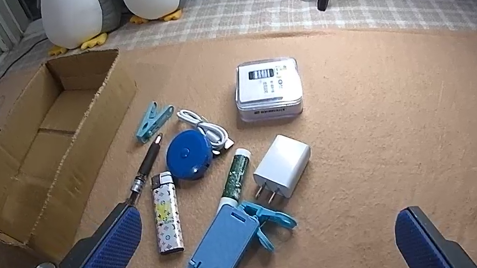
> Guess how far the dark pen is from the lens.
roughly 29.6 cm
> So how far away from us is the blue clip at [152, 118] in this picture?
roughly 33.1 cm
> How far off is the white charger at [280, 169] from whoever took this picture?
roughly 25.8 cm
> need distance the blue clip at [152, 118] to the white charger at [280, 169]
roughly 16.6 cm
> How wide is the white charger at [280, 169], for grasping purposes?
roughly 3.7 cm
